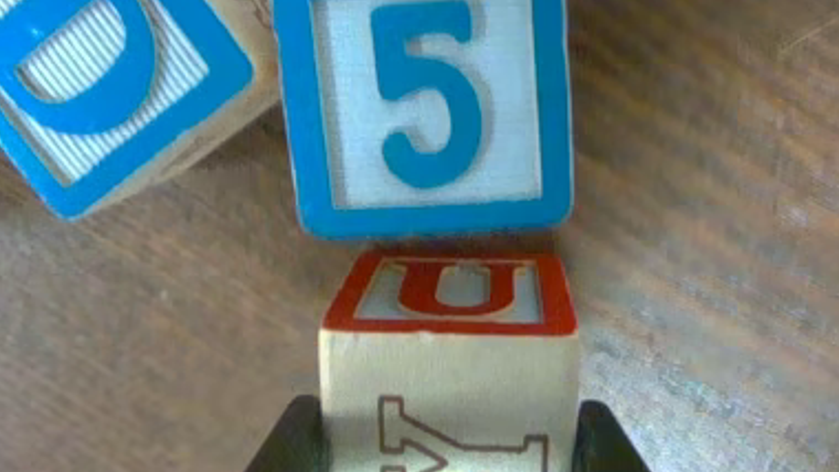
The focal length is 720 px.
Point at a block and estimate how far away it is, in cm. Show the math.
Location: (447, 354)
Opposite edges: (323, 406), (575, 412)
Apparent size = √((575 − 323)² + (412 − 406)²) = 252 px
Physical size ≈ 2.8 cm
Distance from the camera = focal length × physical size ÷ apparent size = 720 × 2.8 ÷ 252 = 8.0 cm
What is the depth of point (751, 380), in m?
0.11
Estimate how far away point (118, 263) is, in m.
0.12
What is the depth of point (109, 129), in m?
0.08
